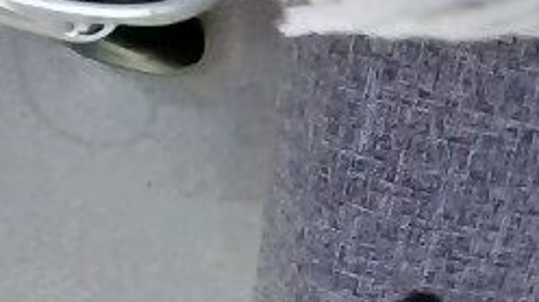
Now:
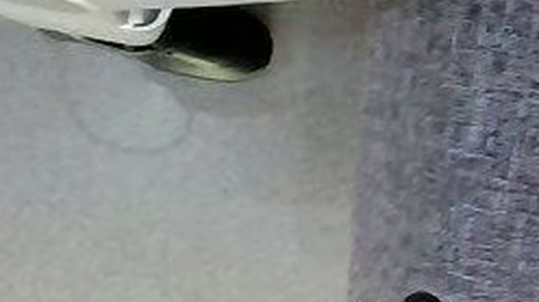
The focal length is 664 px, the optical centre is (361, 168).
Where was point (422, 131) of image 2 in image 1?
[319, 132]
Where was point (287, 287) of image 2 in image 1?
[208, 283]
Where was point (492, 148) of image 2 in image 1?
[380, 152]
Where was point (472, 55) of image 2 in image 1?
[366, 62]
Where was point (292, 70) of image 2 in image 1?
[224, 66]
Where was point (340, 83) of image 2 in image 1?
[272, 83]
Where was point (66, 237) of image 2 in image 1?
out of view
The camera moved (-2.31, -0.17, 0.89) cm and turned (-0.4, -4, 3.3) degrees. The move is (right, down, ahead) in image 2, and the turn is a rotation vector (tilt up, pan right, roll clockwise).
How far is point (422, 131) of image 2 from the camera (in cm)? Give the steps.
In image 1: (319, 132)
Lens distortion: small
With the camera's turn undone = (319, 132) rotated by (0.4, 4, -3.3) degrees = (363, 129)
Disparity in x = 363 - 422 = -59 px
Pixels from centre = 363 - 361 = 2 px
Depth = (focal length * move right - pixels from centre * move ahead) / disparity = (664 * (-2.31) - 2 * 0.89) / (-59) = (-1533.84 - 1.78) / (-59) = -1535.62 / (-59) = 26.0 cm
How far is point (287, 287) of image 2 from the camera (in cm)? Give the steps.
In image 1: (208, 283)
Lens distortion: small
With the camera's turn undone = (208, 283) rotated by (0.4, 4, -3.3) degrees = (263, 284)
Disparity in x = 263 - 287 = -24 px
Pixels from centre = 263 - 361 = -98 px
Depth = (focal length * move right - pixels from centre * move ahead) / disparity = (664 * (-2.31) - (-98) * 0.89) / (-24) = (-1533.84 - (-87.22)) / (-24) = -1446.62 / (-24) = 60.3 cm
